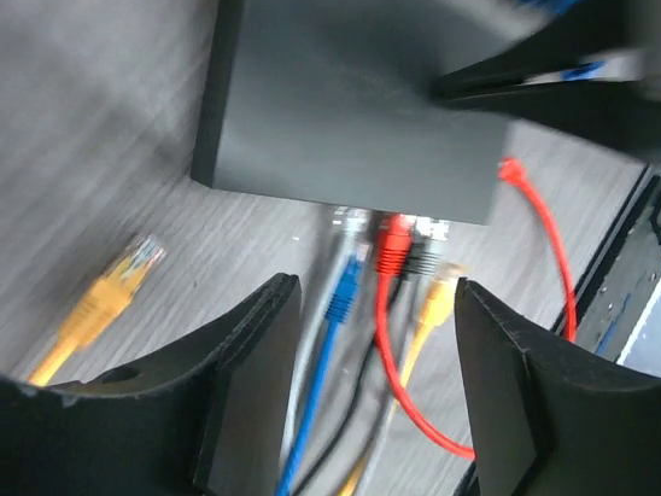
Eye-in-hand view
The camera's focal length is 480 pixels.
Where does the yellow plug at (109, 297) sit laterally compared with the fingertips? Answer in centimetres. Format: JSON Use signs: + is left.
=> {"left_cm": 9.1}
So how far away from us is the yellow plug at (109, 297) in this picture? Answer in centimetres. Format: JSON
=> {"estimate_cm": 16.0}
